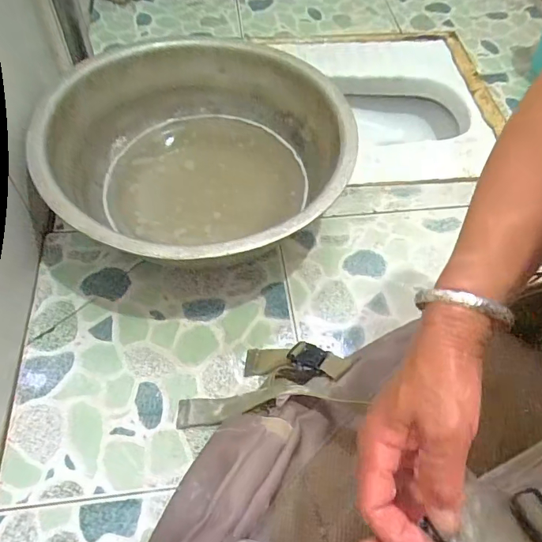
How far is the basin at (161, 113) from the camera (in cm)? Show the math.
Edges: (26, 149), (357, 149)
Real size ≈ 40.2 cm
Size in the image = 357 − 26 = 331 px
Focal length ≈ 450 px
Distance = focal length × real size / size in the image = 450 × 40.2 / 331 = 54.7 cm
